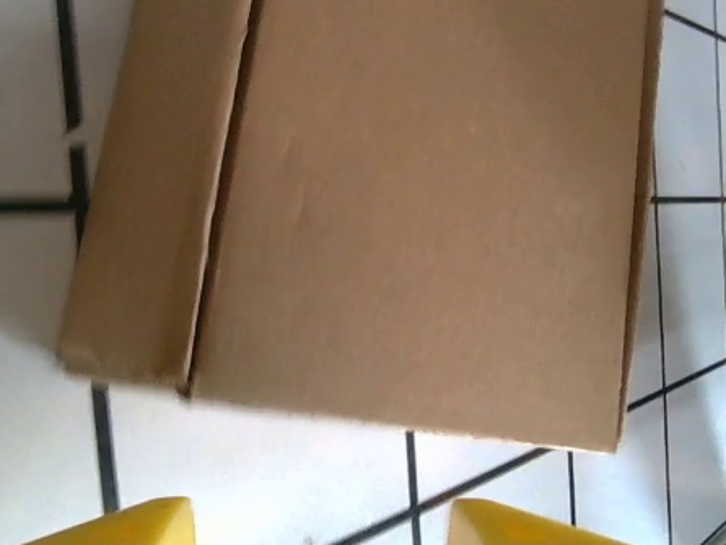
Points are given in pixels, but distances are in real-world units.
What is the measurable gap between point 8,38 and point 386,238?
3.42 inches

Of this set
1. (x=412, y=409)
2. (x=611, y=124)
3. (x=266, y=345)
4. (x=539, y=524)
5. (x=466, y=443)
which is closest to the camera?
(x=539, y=524)

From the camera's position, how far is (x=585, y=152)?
0.18 metres

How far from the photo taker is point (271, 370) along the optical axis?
0.11 metres

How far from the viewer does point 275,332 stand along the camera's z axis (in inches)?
4.25

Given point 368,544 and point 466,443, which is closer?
point 368,544

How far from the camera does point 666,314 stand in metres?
0.35

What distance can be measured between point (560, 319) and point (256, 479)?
0.09m

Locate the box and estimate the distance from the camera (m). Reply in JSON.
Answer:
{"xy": [427, 176], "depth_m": 0.135}

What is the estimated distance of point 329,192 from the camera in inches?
4.59

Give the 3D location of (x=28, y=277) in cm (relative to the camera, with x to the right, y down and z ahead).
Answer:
(-6.9, 0.1, 12.7)

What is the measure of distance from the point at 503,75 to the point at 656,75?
0.08 meters

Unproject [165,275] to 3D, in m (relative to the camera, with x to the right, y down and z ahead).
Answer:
(-0.032, 0.001, 0.102)

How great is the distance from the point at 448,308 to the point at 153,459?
76mm

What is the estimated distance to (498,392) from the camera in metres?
0.15

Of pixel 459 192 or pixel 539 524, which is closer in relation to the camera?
pixel 539 524

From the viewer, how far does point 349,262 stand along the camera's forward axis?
120 mm

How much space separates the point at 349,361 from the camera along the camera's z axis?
119 mm
